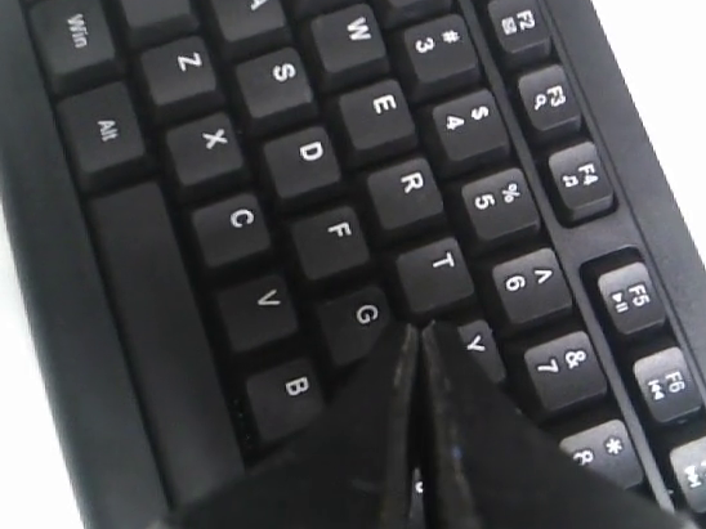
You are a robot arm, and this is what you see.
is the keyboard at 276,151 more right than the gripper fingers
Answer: No
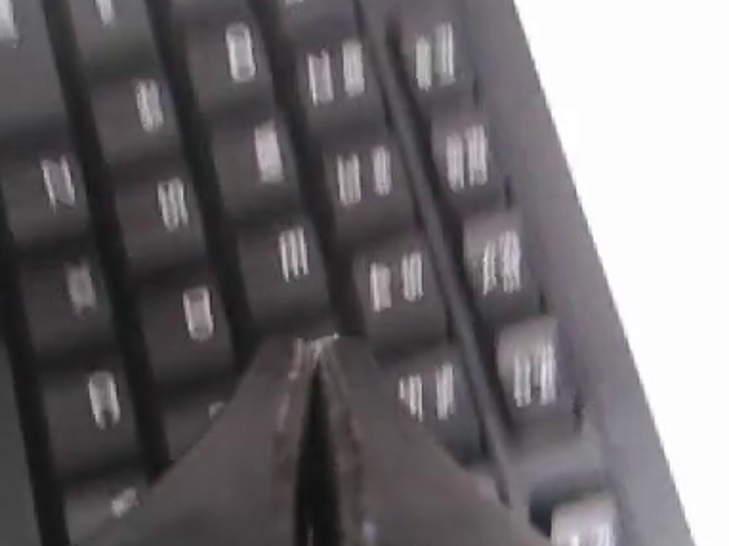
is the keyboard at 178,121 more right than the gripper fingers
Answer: No
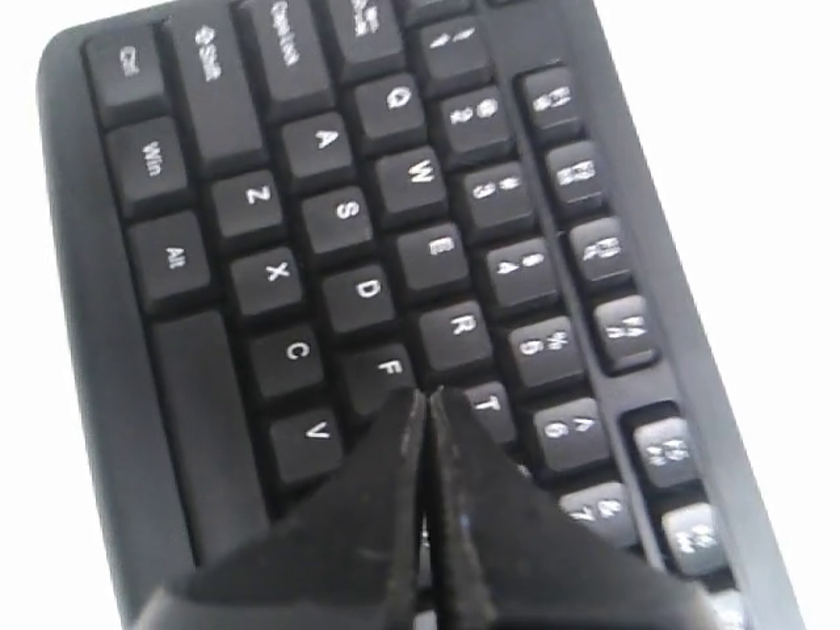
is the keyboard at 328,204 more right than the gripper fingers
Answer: No
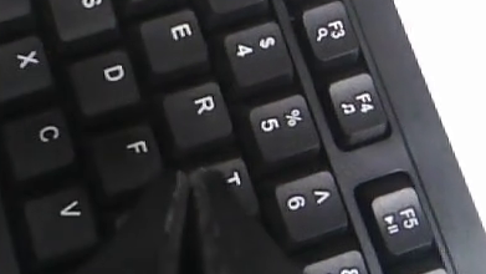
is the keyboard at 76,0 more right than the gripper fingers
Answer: No
